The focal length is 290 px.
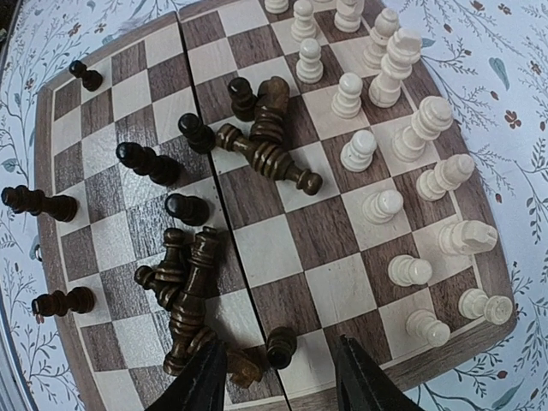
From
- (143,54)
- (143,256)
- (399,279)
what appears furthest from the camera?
(143,54)

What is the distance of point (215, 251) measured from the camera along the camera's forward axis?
0.146 metres

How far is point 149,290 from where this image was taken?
14.7 cm

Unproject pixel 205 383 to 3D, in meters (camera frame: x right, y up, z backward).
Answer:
(-0.020, -0.052, -0.072)

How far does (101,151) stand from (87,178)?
0.77 inches

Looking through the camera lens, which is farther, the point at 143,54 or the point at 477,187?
the point at 143,54

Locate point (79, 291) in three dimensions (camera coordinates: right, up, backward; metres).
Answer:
(-0.118, -0.053, -0.142)

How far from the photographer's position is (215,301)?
0.142m

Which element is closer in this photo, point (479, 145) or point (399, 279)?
point (399, 279)

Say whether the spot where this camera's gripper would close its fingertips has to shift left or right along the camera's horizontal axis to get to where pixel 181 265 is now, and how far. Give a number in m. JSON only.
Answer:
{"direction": "left", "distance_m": 0.048}

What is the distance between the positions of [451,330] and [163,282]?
0.153 meters

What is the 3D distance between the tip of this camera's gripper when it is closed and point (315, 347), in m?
0.048

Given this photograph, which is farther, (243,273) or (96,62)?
(96,62)

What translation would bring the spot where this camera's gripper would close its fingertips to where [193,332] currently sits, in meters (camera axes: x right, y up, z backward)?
(-0.041, -0.010, -0.034)

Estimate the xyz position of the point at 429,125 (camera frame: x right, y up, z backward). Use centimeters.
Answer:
(6.3, 3.2, -10.5)

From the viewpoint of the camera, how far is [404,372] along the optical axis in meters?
0.126

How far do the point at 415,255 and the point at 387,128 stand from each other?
2.77 inches

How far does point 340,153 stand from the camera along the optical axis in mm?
150

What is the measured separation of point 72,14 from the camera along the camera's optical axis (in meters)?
0.234

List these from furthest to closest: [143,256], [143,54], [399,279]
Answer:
[143,54]
[143,256]
[399,279]

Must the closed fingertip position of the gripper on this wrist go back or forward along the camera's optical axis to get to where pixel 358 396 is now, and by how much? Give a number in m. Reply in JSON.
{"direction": "back", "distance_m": 0.025}

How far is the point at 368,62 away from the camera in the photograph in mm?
154

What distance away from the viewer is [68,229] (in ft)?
0.521

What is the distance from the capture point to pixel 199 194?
0.152 metres

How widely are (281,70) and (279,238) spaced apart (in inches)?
3.84

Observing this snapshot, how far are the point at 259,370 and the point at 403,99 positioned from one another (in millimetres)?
165

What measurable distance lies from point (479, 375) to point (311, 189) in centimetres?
17.4
